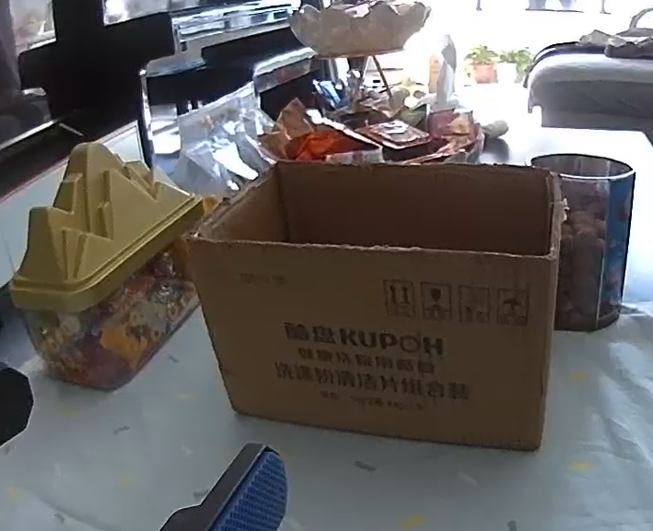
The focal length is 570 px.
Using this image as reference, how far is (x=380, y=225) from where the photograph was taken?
1.528 feet

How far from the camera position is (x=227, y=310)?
0.38 metres

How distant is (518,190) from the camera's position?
408 millimetres

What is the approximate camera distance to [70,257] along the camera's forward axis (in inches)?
17.80

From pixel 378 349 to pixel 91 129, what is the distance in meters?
1.71

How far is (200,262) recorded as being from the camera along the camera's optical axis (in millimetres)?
365

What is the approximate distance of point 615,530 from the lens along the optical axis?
27.5cm

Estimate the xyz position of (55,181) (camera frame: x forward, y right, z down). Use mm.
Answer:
(1492, -794, -237)

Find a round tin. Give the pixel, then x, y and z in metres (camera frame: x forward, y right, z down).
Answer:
[590,241], at (0.425, 0.213, -0.020)

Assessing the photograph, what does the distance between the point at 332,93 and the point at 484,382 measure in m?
0.84

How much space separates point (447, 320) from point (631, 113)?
5.787ft

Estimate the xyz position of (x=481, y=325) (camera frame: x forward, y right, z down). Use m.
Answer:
(0.309, 0.086, 0.034)

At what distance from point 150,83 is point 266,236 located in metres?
2.00

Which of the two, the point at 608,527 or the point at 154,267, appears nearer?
the point at 608,527

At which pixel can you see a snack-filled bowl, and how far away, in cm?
[373,139], 69.1 cm

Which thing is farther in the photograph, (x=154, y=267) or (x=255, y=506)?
(x=154, y=267)

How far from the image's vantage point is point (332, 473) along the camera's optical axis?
36.4cm

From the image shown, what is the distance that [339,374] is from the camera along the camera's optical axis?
0.37 meters

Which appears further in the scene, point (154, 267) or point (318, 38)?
point (318, 38)
